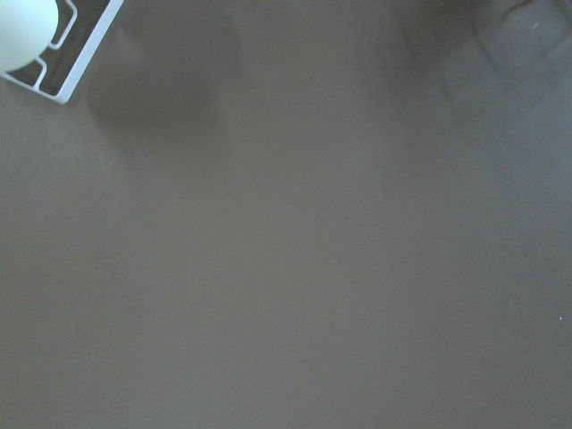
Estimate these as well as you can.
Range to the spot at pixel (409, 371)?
The spot at pixel (409, 371) sits about 33.1 centimeters away.
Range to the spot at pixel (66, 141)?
The spot at pixel (66, 141) sits about 37.7 centimeters away.
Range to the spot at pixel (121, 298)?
The spot at pixel (121, 298) sits about 35.5 centimeters away.
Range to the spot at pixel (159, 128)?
The spot at pixel (159, 128) sits about 37.2 centimeters away.
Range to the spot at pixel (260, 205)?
The spot at pixel (260, 205) sits about 35.7 centimeters away.
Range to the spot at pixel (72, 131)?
The spot at pixel (72, 131) sits about 37.8 centimeters away.
